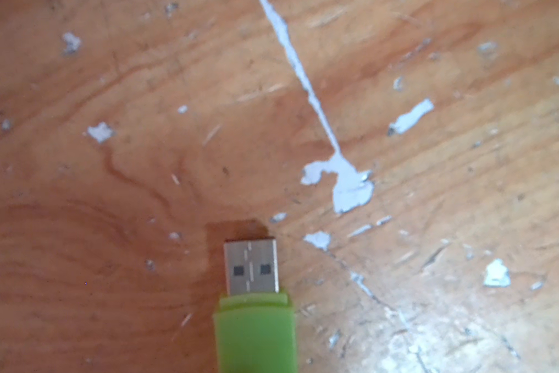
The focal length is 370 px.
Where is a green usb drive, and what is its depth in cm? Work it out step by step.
Location: (255, 310)
Opposite edges: (217, 359), (296, 352)
Span in the image = sqrt((296 - 217)^2 + (359 - 352)^2) = 79 px
Physical span ≈ 1.8 cm
Depth = focal length * physical span / span in the image = 370 * 1.8 / 79 = 8.4 cm
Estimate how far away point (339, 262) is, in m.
0.088
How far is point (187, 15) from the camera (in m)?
0.076
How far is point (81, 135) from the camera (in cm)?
8.0
